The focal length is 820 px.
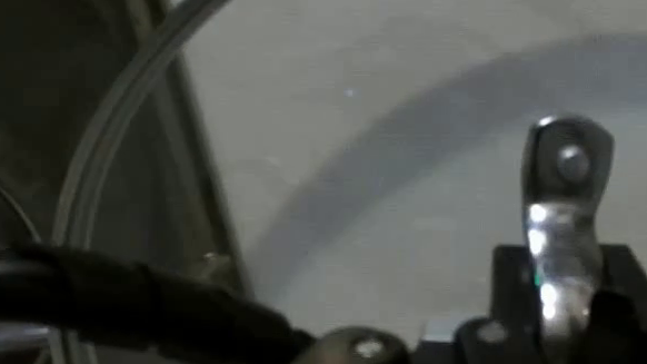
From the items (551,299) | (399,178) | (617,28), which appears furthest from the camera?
(399,178)

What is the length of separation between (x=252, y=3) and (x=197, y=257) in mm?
72

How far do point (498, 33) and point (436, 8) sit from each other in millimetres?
16

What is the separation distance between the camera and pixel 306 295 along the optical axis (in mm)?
231

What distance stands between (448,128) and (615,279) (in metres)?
0.075

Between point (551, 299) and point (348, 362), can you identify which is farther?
point (551, 299)

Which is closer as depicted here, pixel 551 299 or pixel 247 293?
pixel 551 299

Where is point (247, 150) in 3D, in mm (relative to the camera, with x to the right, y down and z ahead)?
(-20, -8, 220)

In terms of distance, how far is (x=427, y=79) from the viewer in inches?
8.13

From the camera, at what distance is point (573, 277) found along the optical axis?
0.483 feet

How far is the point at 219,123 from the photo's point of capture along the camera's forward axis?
8.64 inches

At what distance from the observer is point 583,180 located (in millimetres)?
152

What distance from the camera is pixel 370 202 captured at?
0.719 feet

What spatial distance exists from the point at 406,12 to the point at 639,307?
0.098 metres

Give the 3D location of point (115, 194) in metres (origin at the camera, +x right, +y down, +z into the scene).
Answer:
(-0.057, 0.004, 0.233)

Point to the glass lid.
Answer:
(415, 173)

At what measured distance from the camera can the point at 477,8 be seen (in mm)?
199

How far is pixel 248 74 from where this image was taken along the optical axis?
214 mm
